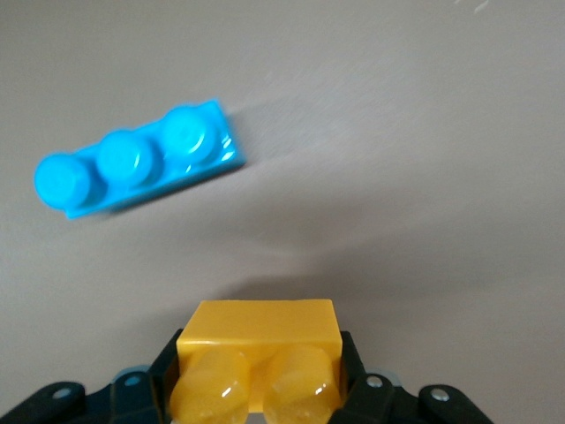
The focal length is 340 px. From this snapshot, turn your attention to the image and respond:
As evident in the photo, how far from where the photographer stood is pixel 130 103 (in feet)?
0.670

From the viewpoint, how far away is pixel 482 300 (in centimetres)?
21.3

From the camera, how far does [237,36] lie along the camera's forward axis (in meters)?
0.199

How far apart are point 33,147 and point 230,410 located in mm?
199

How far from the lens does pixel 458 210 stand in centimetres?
20.8

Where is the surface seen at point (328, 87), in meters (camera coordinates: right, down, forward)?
(0.026, -0.075, 0.201)

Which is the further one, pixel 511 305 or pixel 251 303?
pixel 511 305

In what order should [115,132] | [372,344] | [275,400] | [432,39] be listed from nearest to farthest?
[275,400]
[115,132]
[432,39]
[372,344]

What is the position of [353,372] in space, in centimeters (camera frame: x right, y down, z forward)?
(2.4, 5.5, 12.0)

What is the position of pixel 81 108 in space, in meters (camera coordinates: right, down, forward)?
(-0.123, -0.065, 0.205)

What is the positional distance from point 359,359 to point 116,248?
0.162 m

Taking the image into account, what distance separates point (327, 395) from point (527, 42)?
221 millimetres

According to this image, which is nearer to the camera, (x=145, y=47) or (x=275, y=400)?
(x=275, y=400)

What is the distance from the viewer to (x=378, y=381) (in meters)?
0.111

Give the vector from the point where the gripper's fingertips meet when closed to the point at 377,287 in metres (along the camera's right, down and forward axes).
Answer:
(0.068, -0.017, 0.050)

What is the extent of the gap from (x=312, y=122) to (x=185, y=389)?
0.154m

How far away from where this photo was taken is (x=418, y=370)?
0.219m

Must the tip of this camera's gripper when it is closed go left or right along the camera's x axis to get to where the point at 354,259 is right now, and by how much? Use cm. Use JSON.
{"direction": "right", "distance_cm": 5.3}

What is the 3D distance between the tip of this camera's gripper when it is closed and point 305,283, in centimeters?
5.9

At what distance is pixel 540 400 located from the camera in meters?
0.219

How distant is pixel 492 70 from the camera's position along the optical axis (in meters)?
0.198

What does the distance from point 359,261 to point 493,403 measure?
12.9 cm

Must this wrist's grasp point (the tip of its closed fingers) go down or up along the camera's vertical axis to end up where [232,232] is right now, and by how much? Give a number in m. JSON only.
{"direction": "up", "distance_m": 0.052}

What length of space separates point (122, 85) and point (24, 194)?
0.092 meters

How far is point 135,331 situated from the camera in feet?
0.720

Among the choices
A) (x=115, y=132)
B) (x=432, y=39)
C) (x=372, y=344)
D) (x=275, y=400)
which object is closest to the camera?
(x=275, y=400)
